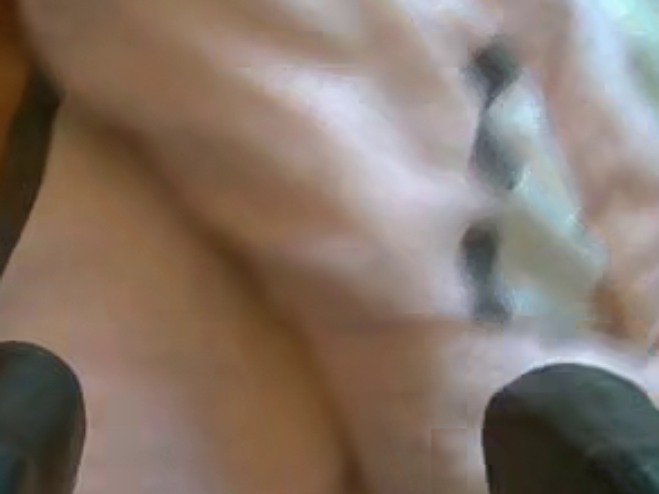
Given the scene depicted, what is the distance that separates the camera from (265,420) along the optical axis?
17.1 cm

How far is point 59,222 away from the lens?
18.0cm

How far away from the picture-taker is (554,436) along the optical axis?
0.088m

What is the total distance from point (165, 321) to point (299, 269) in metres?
0.029

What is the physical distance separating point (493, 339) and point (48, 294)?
85 millimetres

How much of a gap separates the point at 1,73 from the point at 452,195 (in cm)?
9.5

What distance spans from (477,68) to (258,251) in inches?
2.69

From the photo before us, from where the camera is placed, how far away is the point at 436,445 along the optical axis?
16.1cm

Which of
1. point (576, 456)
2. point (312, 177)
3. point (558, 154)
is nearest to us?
point (576, 456)

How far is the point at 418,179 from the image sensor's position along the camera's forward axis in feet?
0.559

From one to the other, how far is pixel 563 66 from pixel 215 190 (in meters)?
0.092

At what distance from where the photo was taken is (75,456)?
0.328 feet

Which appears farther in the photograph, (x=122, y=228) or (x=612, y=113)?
(x=612, y=113)

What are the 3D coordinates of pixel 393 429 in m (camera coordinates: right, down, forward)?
(0.011, 0.033, 0.163)

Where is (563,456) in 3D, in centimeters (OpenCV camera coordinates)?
(2.1, 1.9, 8.5)

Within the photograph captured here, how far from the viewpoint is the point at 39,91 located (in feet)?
0.614

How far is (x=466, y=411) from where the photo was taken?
162 millimetres

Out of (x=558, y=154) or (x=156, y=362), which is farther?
(x=558, y=154)

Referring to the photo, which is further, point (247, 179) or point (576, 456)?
point (247, 179)

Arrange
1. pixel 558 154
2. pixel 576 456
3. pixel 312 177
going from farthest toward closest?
pixel 558 154 > pixel 312 177 > pixel 576 456

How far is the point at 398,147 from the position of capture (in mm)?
171

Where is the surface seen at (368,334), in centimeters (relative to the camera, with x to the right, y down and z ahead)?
(0.7, 1.6, 16.3)
